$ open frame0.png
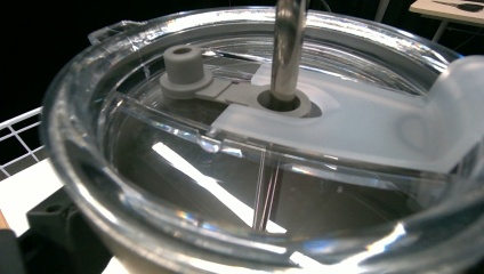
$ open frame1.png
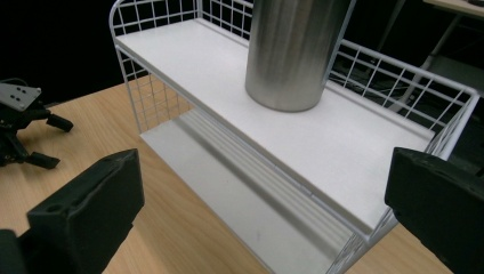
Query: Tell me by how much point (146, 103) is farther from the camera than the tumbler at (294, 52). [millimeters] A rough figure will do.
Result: 358 millimetres
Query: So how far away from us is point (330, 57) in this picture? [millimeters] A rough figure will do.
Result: 228 millimetres
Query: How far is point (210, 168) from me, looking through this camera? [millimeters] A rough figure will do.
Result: 436 millimetres
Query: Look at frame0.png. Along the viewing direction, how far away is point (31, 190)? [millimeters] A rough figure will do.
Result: 225 millimetres
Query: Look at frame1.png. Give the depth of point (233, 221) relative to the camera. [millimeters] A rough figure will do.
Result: 368 millimetres
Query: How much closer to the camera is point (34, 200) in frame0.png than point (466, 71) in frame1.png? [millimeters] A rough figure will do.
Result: 1192 millimetres
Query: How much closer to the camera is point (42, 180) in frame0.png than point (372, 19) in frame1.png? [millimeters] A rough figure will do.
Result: 1651 millimetres
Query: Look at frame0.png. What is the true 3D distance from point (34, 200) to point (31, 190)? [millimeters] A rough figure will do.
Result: 13 millimetres
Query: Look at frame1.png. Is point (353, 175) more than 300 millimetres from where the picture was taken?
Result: no
